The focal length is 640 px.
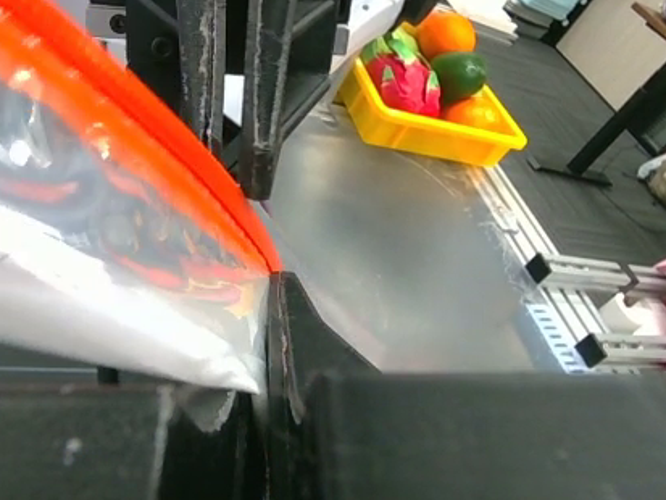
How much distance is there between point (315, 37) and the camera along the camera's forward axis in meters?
0.17

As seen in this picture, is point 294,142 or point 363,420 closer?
point 363,420

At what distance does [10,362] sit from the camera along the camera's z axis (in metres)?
0.40

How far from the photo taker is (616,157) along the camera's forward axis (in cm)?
373.2

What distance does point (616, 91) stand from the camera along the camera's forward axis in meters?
4.04

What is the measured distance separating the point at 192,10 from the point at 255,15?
0.042 feet

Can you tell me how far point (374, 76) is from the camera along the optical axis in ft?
2.63

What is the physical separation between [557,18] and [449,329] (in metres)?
4.37

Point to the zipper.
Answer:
[86,91]

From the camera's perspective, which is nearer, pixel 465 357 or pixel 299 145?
pixel 465 357

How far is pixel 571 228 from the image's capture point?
2.80 meters

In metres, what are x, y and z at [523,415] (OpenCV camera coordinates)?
(0.010, 0.008, 0.034)

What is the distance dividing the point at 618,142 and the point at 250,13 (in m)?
4.24

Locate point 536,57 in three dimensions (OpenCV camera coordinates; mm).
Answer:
(1381, -1317, 4345)

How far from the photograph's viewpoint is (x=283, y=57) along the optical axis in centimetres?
12.5

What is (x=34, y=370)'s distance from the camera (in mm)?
408

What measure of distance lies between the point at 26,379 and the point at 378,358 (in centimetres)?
29.0

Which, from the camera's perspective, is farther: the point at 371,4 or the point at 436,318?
the point at 436,318
